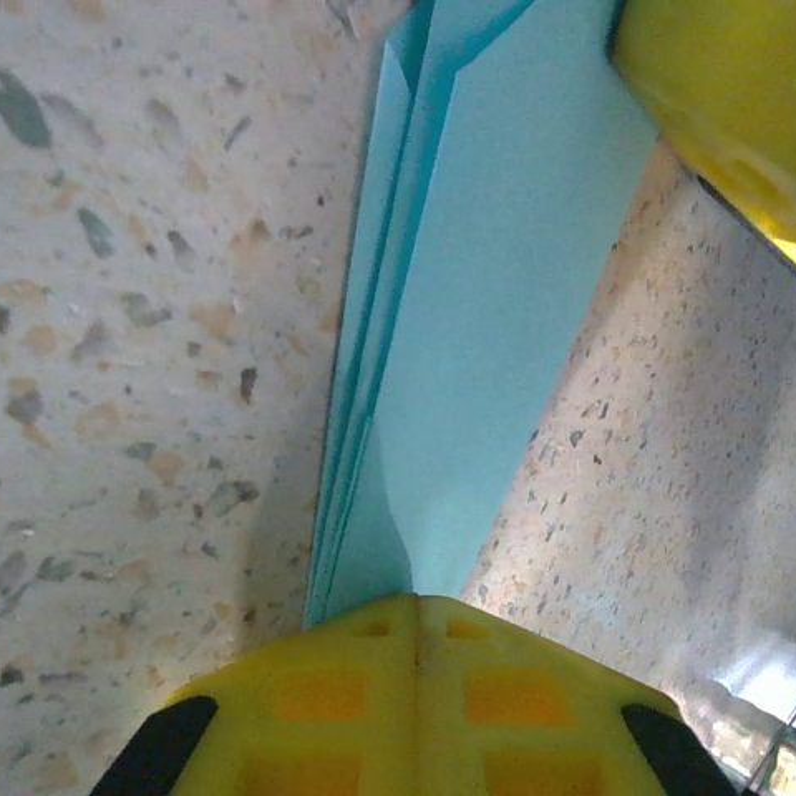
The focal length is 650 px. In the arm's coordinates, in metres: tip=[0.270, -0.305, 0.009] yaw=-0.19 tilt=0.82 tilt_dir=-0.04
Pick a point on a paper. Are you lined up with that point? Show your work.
Paper: at (526, 145)
Spot straight below the gripper: (403, 626)
Offset right in the picture ≈ 0.021 m
Offset up in the picture ≈ 0.066 m
Picture right, in the arm's axes = (cos(yaw), sin(yaw)) = (cos(-0.19), sin(-0.19)) = (0.982, -0.189)
Picture up, in the arm's axes = (-sin(yaw), cos(yaw)) = (0.189, 0.982)
Move = offset right × picture right + offset up × picture up = 0.021 × (0.982, -0.189) + 0.066 × (0.189, 0.982) = (0.033, 0.061) m
New position = tip + move = (0.270, -0.305) + (0.033, 0.061) = (0.303, -0.244) m
Length of the move = √(0.033² + 0.061²) = 0.069 m
Lined up (within 0.02 m)? 0.069 ≥ 0.02, so no
